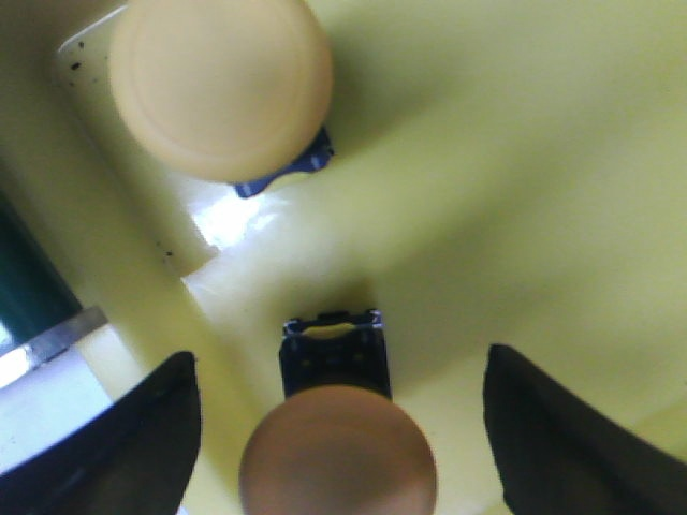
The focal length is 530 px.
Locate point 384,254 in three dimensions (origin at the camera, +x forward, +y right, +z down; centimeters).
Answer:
(17.7, 1.5, 0.3)

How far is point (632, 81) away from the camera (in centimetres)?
17.0

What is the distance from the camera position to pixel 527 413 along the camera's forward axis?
0.09 meters

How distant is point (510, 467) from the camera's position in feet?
0.34

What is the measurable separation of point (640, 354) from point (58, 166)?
190 millimetres

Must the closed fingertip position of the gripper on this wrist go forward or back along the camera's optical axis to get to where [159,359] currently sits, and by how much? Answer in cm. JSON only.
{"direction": "forward", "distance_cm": 3.7}

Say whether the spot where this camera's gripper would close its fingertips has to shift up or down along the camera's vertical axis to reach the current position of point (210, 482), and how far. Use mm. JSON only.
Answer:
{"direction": "down", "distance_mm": 37}

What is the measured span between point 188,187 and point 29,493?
119mm

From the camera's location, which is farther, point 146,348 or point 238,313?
point 238,313

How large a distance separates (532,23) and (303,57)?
0.10m

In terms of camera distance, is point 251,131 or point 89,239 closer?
point 251,131

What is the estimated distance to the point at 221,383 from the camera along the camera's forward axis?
0.17 metres

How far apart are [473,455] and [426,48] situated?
5.39 inches

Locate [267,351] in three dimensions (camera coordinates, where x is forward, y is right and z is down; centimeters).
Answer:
(17.9, -2.5, 3.6)

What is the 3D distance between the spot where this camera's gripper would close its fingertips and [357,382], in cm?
2.4

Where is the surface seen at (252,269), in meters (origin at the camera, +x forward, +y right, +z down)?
(0.176, -0.029, 0.008)

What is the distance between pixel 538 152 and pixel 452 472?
4.42 inches

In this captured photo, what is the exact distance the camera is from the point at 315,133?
0.329 feet

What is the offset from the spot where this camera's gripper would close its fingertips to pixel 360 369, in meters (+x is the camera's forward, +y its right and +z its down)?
(0.027, 0.002, 0.002)

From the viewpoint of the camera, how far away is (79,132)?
0.544ft

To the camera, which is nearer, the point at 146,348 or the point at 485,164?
the point at 146,348

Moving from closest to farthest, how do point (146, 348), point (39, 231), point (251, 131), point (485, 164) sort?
point (251, 131) → point (39, 231) → point (146, 348) → point (485, 164)

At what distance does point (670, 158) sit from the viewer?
172mm

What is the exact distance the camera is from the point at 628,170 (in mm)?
173

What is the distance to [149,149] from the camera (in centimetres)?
9.9

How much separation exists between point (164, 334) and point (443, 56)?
0.403ft

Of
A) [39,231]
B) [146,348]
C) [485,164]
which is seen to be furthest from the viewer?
[485,164]
